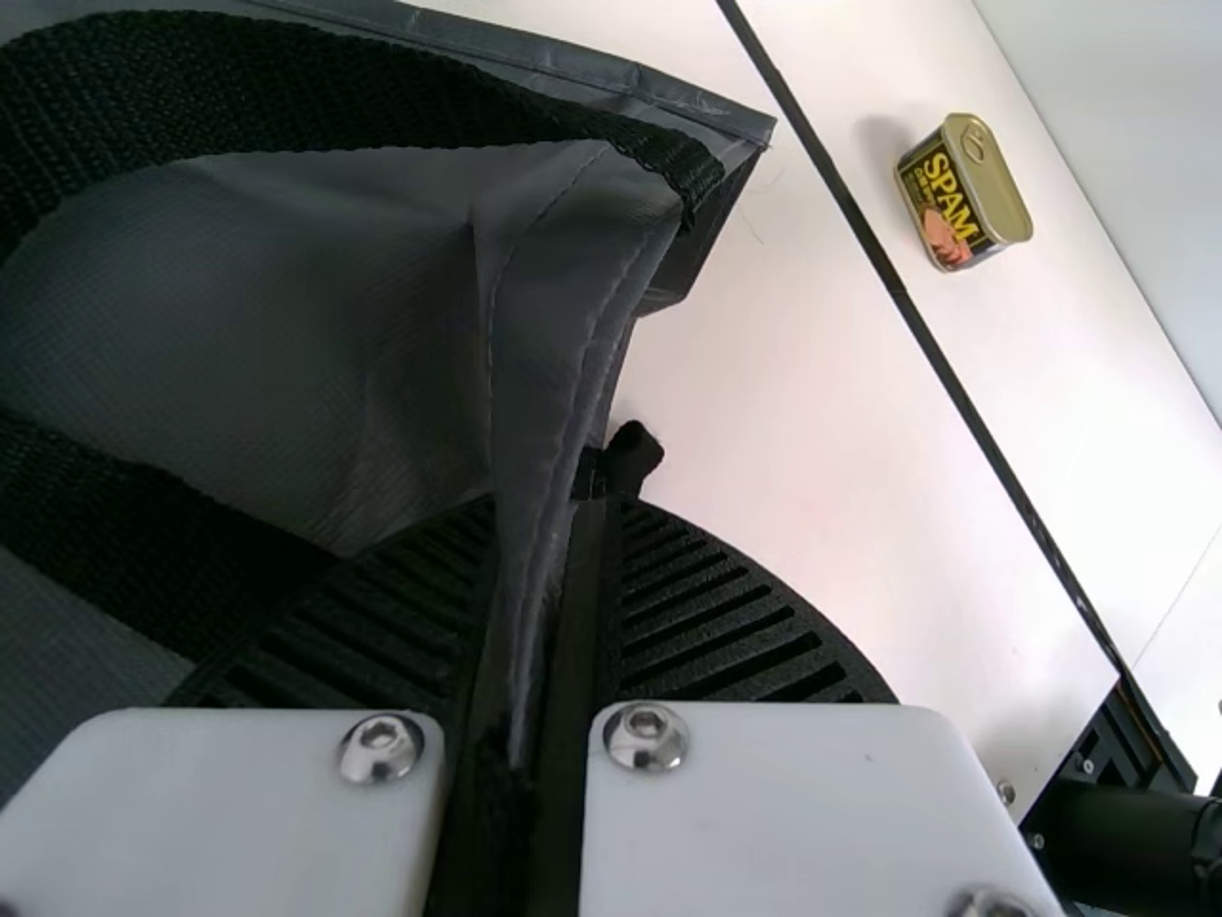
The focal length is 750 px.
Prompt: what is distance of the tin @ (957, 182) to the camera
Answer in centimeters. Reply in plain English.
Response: In camera coordinates, the tin @ (957, 182) has a depth of 46cm.

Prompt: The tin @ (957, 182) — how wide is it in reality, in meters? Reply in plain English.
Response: The width of the tin @ (957, 182) is 0.06m.

